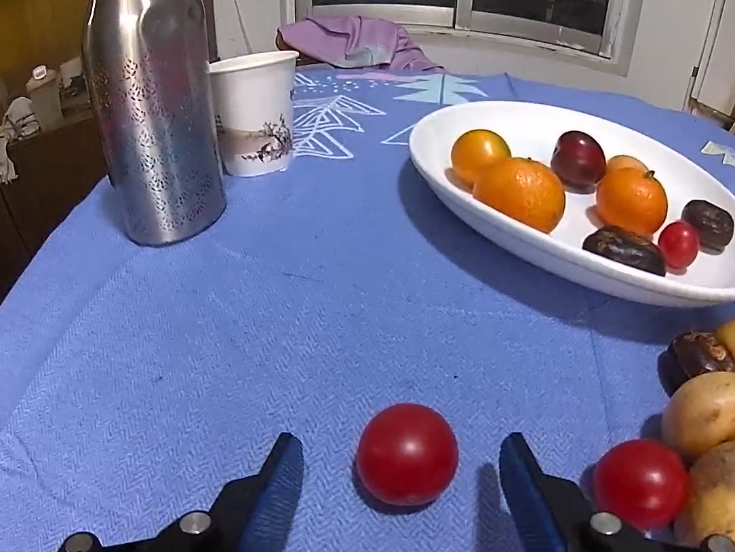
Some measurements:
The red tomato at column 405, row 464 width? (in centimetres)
2.9 cm.
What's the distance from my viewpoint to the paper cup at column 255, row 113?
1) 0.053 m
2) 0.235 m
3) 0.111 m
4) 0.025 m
2
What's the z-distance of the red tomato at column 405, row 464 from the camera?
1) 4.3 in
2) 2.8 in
1
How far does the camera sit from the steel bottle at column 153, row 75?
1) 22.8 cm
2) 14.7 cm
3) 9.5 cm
2
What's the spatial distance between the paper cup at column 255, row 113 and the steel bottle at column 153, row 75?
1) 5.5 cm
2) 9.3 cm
2
